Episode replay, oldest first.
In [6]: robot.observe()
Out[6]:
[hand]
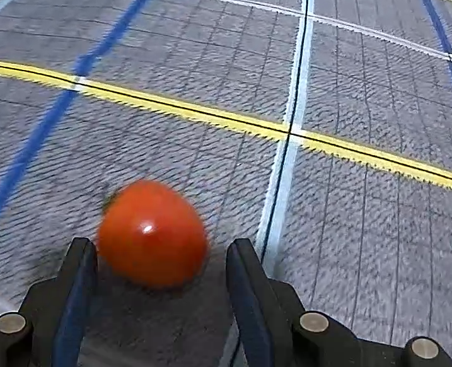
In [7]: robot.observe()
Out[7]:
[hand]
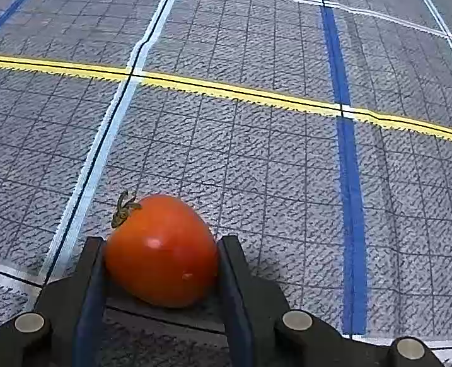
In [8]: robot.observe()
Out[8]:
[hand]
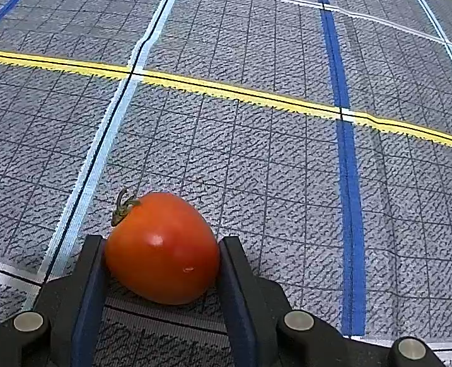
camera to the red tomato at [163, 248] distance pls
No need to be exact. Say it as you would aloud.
one hundred two millimetres
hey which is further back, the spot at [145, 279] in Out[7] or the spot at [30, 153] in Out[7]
the spot at [30, 153] in Out[7]
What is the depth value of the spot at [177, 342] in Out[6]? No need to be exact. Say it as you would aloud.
one hundred fifteen millimetres
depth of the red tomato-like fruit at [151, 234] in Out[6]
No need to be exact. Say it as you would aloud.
one hundred six millimetres
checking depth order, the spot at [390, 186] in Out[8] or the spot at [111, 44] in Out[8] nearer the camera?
the spot at [390, 186] in Out[8]
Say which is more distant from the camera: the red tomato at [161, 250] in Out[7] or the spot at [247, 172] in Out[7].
the spot at [247, 172] in Out[7]
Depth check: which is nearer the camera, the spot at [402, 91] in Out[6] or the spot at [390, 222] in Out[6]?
the spot at [390, 222] in Out[6]
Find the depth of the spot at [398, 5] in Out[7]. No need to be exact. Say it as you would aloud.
two hundred sixty millimetres
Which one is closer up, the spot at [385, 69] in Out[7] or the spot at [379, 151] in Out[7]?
the spot at [379, 151] in Out[7]
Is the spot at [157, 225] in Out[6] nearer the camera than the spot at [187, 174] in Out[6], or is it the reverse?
the spot at [157, 225] in Out[6]
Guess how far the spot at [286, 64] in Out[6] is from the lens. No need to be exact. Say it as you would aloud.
one hundred ninety-five millimetres
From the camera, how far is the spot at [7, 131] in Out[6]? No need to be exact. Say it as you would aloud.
one hundred fifty-four millimetres
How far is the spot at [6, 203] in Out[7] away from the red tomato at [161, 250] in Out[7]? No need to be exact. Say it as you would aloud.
seventy-five millimetres
